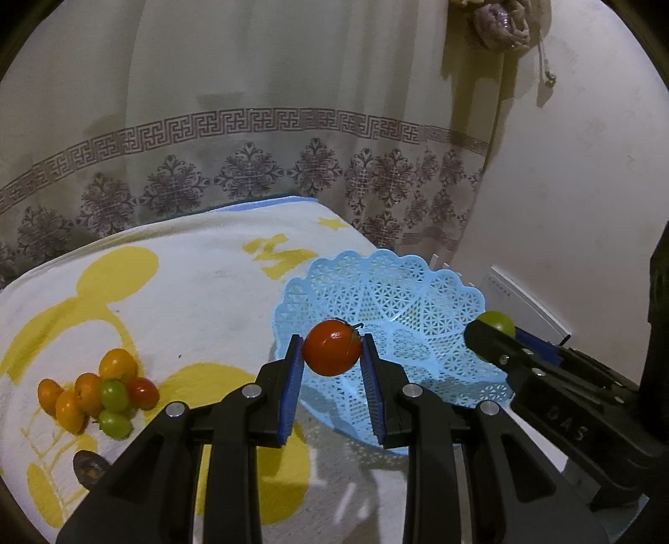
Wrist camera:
[request] In terms of distance from the camera, does the red tomato at 332,348 exceed point 280,145? Return a boolean.
[reply] false
[request] is point 368,86 further away than 71 centimetres from cam
Return a boolean.
[reply] false
[request] how far between point 368,86 and the red tomato at 332,348
Answer in cm. Don't use digits.
[reply] fifty centimetres
